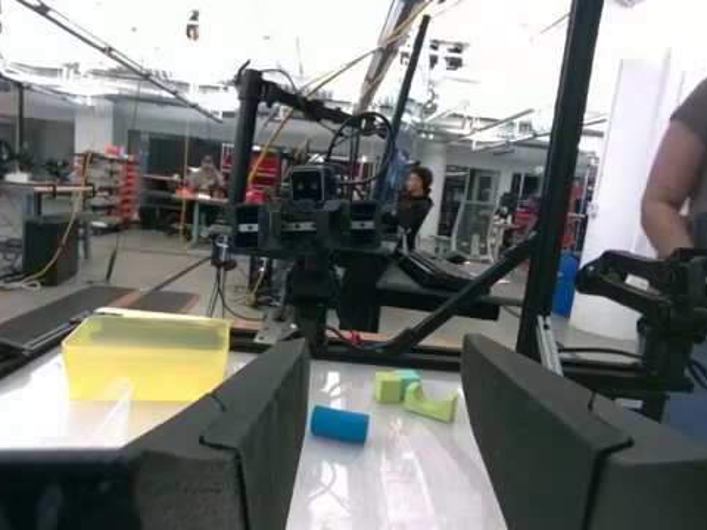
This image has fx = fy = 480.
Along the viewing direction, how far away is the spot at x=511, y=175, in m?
4.318 m

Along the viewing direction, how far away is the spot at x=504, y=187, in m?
4.331 m

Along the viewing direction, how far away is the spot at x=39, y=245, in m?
3.448 m

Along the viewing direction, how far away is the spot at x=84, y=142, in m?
4.620 m

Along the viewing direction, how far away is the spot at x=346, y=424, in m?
0.452 m

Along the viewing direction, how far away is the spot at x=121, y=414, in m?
0.436 m

